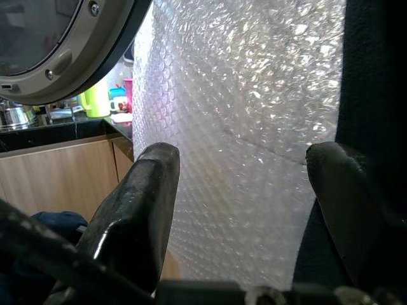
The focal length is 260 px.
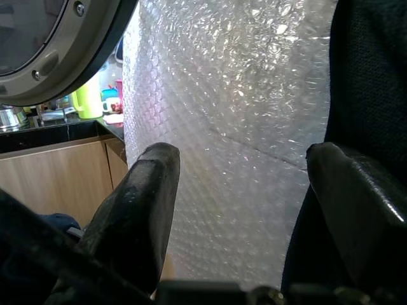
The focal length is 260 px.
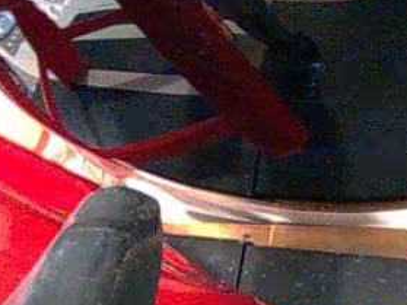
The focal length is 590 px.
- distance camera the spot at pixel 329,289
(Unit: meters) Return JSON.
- {"result_m": 0.674}
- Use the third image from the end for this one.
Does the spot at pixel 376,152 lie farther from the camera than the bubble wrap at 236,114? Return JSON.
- {"result": false}
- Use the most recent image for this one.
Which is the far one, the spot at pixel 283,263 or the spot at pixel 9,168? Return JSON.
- {"result": "spot at pixel 283,263"}
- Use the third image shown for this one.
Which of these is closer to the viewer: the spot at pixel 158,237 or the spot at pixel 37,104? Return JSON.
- {"result": "spot at pixel 158,237"}
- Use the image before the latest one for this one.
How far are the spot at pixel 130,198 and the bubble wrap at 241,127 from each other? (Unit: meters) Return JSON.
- {"result_m": 0.084}
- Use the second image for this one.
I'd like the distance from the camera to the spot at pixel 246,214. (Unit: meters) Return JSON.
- {"result_m": 0.143}
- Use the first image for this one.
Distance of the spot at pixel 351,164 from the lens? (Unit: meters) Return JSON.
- {"result_m": 0.074}
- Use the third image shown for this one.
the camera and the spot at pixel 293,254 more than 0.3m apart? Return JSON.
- {"result": true}
